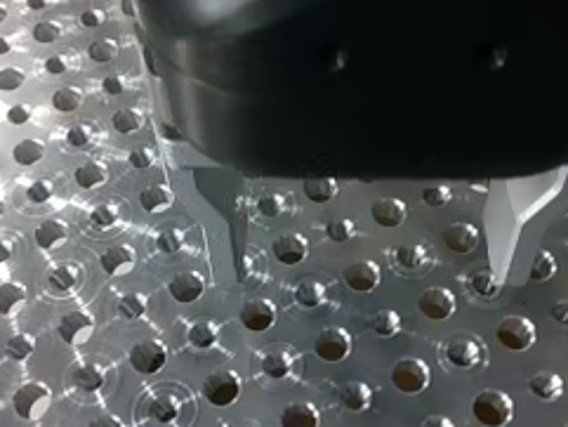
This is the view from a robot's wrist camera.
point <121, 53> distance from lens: 22.4 centimetres
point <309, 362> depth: 17.3 centimetres
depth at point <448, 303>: 17.9 centimetres
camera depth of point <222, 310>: 18.1 centimetres
